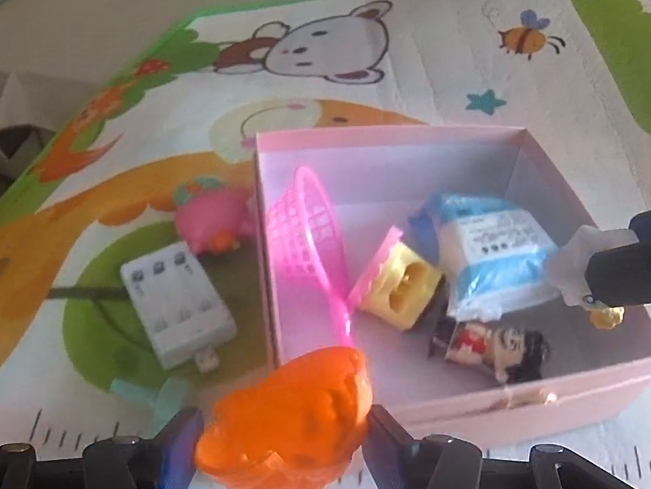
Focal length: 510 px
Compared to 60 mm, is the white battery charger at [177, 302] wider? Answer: Nope
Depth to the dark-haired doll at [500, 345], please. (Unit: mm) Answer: Roughly 253 mm
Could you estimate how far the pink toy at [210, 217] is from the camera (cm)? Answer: Roughly 31.8 cm
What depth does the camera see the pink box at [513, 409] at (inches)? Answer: Roughly 8.1 in
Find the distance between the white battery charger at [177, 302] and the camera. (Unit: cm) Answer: Roughly 29.5 cm
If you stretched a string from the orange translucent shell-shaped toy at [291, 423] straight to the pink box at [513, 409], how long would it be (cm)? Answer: Roughly 12.8 cm
